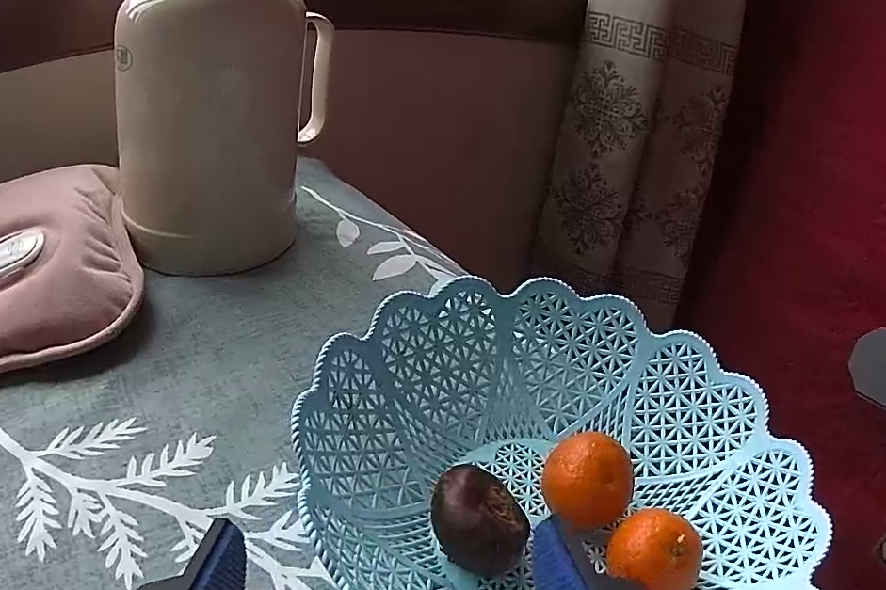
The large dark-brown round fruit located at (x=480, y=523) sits 19.6 cm from the camera.
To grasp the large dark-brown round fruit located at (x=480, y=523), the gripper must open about 3.2 cm.
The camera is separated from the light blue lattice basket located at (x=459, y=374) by 27.2 cm.
